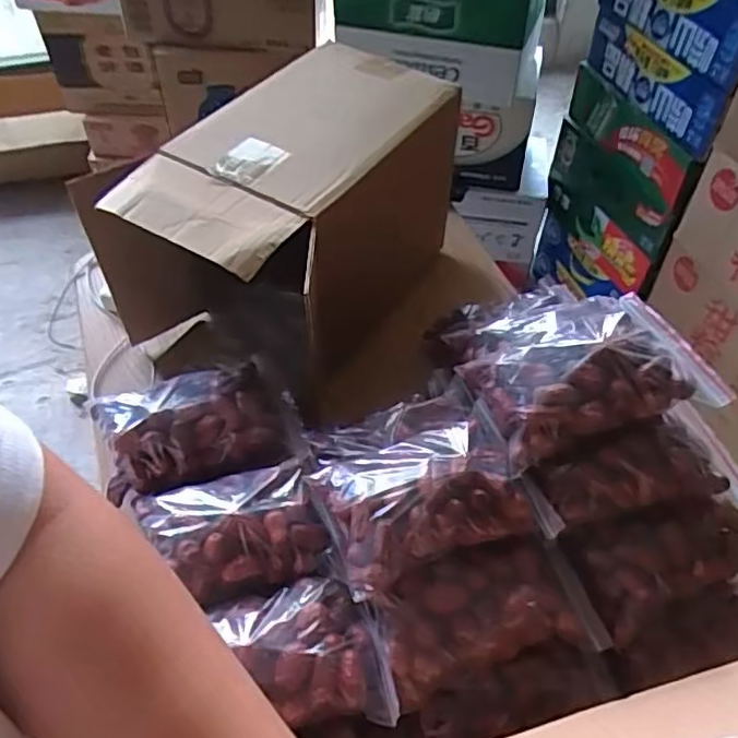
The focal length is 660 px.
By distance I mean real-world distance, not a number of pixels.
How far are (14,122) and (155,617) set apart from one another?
2.346 metres

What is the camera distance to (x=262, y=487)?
55.3cm

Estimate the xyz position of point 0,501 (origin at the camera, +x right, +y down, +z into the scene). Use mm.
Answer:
(-147, 53, 263)

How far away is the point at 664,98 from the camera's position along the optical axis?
1285mm

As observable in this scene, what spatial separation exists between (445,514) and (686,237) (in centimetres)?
104.7

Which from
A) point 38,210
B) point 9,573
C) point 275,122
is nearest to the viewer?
point 9,573

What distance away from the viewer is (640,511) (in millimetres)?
544

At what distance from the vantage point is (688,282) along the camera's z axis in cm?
130.6

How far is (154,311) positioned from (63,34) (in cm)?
148.6

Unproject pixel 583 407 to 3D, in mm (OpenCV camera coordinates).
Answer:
(166, 30, 512)

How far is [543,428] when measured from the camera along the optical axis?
0.517 m

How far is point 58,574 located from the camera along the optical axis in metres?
0.266

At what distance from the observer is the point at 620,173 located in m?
1.447

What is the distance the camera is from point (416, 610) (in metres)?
0.493

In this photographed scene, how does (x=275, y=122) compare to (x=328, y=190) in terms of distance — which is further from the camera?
(x=275, y=122)

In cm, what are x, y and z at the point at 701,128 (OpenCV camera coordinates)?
(61.0, -44.1, 121.0)

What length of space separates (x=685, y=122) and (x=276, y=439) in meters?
1.072

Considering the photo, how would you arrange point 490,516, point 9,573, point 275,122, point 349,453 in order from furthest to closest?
point 275,122
point 349,453
point 490,516
point 9,573

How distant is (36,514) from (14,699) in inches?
2.78

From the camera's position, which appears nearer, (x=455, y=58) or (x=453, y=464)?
(x=453, y=464)

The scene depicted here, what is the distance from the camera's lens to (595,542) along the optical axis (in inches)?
21.77

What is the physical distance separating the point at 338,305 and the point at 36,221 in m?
1.676

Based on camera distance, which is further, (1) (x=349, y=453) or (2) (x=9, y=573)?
(1) (x=349, y=453)
